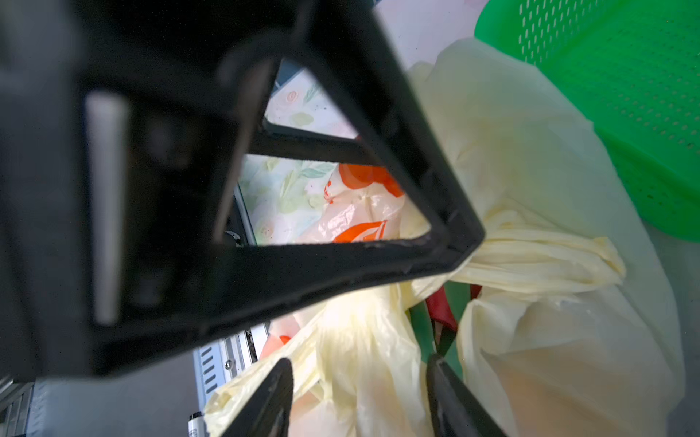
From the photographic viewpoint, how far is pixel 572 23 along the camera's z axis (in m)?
0.252

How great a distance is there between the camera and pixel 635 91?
0.232 m

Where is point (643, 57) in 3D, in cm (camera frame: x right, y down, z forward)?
(28.0, -15.8, 24.0)

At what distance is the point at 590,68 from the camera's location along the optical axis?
0.256 m

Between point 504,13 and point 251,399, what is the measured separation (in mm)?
313

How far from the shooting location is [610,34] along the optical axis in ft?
0.852

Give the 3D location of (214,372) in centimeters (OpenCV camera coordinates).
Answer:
(-17.7, 16.7, 30.7)

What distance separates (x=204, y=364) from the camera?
0.316 metres

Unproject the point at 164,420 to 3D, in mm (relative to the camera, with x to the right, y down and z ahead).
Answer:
(-242, 226, 310)

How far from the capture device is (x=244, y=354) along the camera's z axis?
30.2cm

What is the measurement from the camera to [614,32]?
0.259 meters

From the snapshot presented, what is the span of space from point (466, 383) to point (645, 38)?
0.377 m

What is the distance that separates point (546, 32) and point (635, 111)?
108 millimetres

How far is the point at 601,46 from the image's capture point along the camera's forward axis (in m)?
0.260

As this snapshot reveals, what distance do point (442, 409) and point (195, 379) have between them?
1.170 feet

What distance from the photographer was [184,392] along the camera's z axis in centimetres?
31.3

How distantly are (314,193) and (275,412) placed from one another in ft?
0.970
